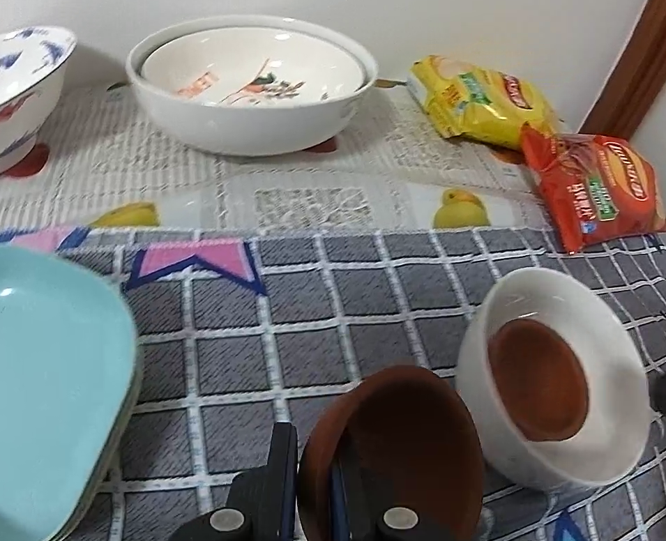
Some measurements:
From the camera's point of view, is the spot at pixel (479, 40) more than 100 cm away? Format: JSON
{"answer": false}

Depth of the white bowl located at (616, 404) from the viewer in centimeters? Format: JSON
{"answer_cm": 20.1}

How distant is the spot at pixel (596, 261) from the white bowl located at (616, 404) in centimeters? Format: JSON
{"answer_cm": 18.3}

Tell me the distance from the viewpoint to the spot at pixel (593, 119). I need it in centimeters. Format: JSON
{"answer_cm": 56.5}

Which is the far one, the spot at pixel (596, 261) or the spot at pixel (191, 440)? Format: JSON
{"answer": "spot at pixel (596, 261)"}

